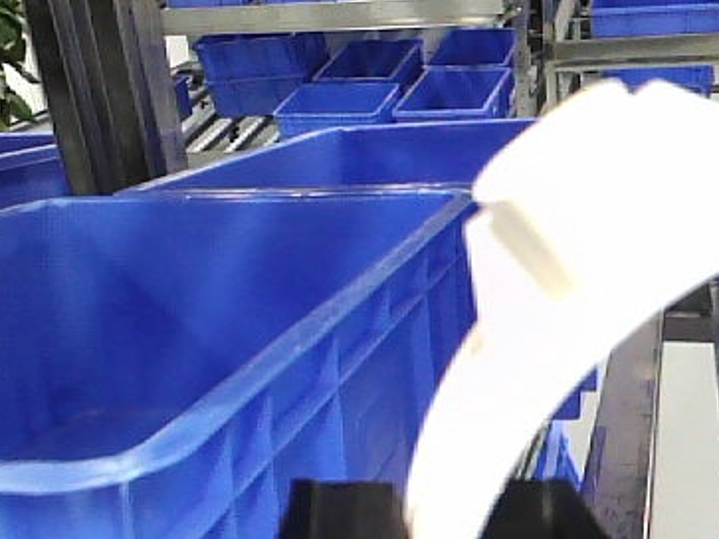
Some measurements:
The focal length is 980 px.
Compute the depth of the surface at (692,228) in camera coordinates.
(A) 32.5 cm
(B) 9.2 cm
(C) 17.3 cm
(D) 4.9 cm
B
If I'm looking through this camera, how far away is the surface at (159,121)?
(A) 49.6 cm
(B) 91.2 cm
B
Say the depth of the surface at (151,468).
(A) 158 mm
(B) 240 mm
B
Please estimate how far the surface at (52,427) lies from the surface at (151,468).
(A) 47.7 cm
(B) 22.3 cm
A
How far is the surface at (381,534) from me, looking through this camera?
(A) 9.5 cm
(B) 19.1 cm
A
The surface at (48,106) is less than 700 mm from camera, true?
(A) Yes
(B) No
B
